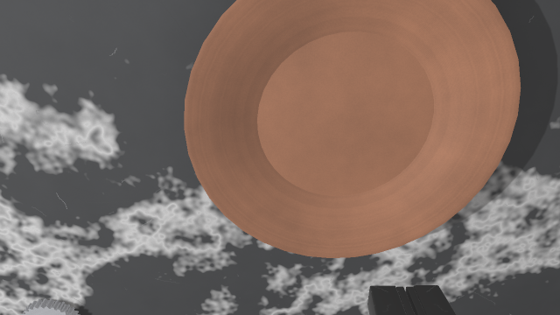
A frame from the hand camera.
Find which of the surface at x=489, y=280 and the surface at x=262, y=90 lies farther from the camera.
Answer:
surface at x=489, y=280
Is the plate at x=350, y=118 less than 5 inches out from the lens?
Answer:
no
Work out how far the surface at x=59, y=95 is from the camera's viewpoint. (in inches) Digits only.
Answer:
9.5
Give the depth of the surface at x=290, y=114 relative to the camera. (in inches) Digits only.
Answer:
9.7
